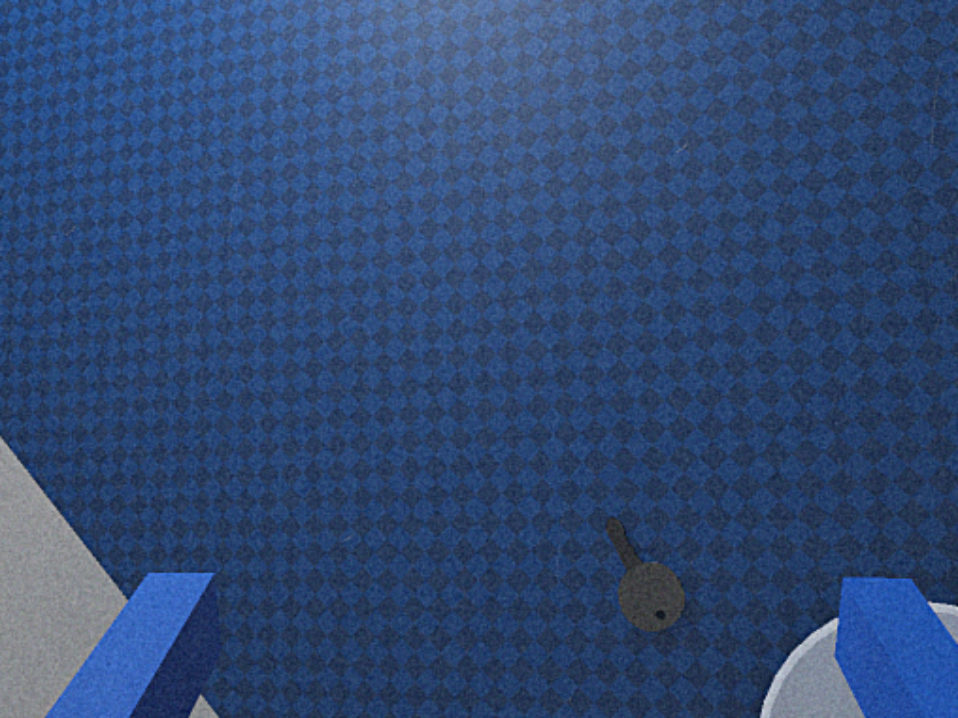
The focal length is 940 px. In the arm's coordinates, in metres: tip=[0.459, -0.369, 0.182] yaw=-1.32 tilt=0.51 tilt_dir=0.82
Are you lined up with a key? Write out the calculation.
Key: pixel (645, 585)
Going straight down, the gripper lands at: (716, 506)
Gap right in the image ≈ -0.028 m
Gap up in the image ≈ -0.031 m
Image right, in the arm's axes = (cos(yaw), sin(yaw)) = (cos(-1.32), sin(-1.32)) = (0.248, -0.969)
Image up, in the arm's axes = (-sin(yaw), cos(yaw)) = (0.969, 0.248)
Move = gap right × image right + gap up × image up = -0.028 × (0.248, -0.969) + (-0.031) × (0.969, 0.248) = (-0.037, 0.019) m
New position = tip + move = (0.459, -0.369) + (-0.037, 0.019) = (0.422, -0.350) m
Distance to move = √((-0.037)² + 0.019²) = 0.042 m
Lined up (within 0.02 m)? 0.042 ≥ 0.02, so no
